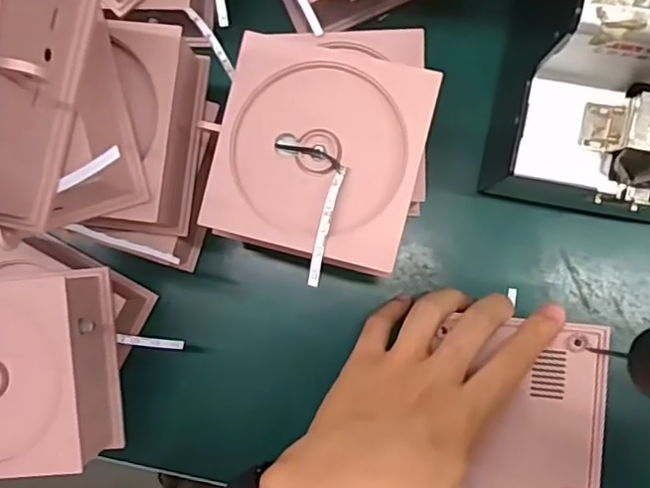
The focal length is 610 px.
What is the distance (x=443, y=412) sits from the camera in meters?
0.32

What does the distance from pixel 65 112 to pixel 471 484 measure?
0.29 meters

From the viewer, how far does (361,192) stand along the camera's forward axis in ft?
1.04

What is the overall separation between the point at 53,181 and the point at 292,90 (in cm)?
13.1

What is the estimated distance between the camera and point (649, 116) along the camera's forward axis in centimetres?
31.7

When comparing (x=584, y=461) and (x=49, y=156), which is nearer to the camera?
(x=49, y=156)

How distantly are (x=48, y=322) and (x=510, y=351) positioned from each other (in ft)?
0.81

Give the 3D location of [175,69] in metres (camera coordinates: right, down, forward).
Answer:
(-0.078, -0.091, 0.315)

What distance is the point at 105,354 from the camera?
352mm

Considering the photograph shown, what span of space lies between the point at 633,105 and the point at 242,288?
10.95 inches

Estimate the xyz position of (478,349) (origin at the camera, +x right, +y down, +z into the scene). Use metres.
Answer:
(0.083, 0.058, 0.338)

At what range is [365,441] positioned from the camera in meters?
0.31

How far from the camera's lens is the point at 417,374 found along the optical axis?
1.102 feet

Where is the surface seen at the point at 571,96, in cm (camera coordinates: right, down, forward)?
(13.3, -7.9, 34.0)

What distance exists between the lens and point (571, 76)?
34.1cm

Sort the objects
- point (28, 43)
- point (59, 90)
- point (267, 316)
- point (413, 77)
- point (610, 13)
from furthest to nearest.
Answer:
point (267, 316), point (413, 77), point (610, 13), point (59, 90), point (28, 43)

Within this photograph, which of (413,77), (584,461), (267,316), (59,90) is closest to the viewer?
(59,90)

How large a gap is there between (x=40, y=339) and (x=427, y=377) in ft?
0.68

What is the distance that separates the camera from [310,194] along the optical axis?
317 millimetres

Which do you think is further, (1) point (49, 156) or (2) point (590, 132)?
(2) point (590, 132)

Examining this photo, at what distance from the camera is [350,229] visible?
1.030 feet

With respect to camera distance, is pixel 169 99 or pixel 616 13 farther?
pixel 169 99

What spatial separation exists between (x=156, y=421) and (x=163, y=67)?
9.62 inches
